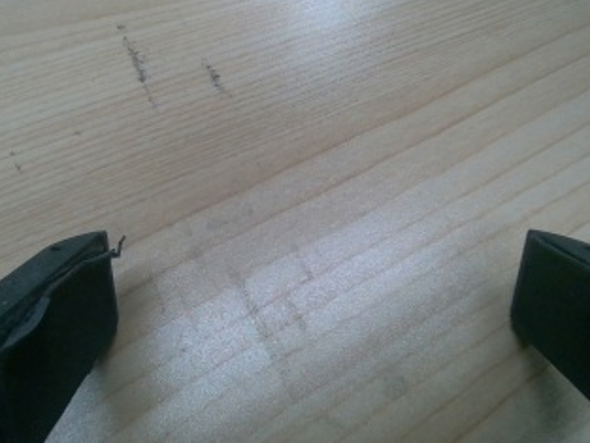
(1) Camera-to-spot at pixel <462, 17> range?
A: 620 mm B: 150 mm C: 387 mm D: 241 mm
Solution: B: 150 mm
(2) Camera-to-spot at pixel <57, 355> range?
A: 99 mm B: 150 mm C: 227 mm D: 66 mm
Solution: D: 66 mm
(3) Camera-to-spot at pixel <125, 157> range?
A: 75 mm B: 117 mm
Solution: B: 117 mm
(4) Camera-to-spot at pixel <404, 281> range?
A: 169 mm B: 40 mm C: 105 mm D: 65 mm
Solution: C: 105 mm
(5) Camera-to-spot at pixel <357, 345> range?
A: 97 mm B: 142 mm C: 67 mm
Solution: A: 97 mm
(6) Camera-to-spot at pixel <236, 310> range?
A: 22 mm B: 60 mm C: 99 mm D: 36 mm
Solution: C: 99 mm
